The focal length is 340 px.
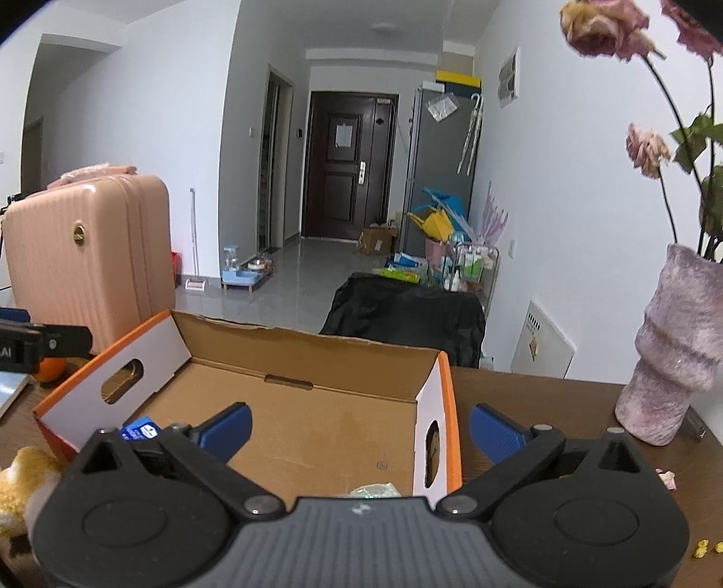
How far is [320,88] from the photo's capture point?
365.3cm

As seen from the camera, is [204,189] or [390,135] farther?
[390,135]

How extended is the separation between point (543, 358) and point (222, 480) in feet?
3.973

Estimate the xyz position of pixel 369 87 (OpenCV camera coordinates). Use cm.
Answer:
(9.0, -313.1, 360.3)

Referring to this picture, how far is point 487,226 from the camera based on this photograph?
200.6 centimetres

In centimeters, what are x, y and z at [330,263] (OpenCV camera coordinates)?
(-35.7, -69.0, 360.7)

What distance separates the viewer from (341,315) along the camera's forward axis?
109.9 cm

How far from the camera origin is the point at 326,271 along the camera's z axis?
3385 millimetres

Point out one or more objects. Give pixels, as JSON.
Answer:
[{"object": "yellow plush toy", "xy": [23, 480]}, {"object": "pink vase", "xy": [673, 353]}, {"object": "shiny clear wrapped ball", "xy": [375, 490]}]

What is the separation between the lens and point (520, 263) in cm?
142.7

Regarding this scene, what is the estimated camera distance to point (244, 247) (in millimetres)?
3043

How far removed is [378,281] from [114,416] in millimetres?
932

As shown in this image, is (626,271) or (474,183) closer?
(626,271)

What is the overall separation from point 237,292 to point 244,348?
8.276 feet

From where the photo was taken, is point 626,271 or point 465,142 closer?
point 626,271

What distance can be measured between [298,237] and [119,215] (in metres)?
4.444

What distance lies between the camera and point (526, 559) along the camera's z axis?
3.9 cm

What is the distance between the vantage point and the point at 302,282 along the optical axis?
3.003 metres
